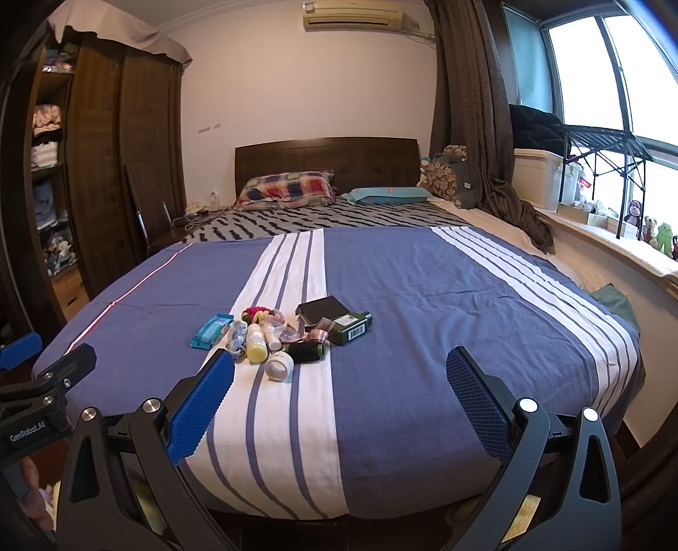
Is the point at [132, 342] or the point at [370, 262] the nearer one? the point at [132, 342]
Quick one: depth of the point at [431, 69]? 61.4in
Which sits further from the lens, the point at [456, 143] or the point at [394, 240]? the point at [456, 143]
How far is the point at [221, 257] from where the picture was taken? 32.2in
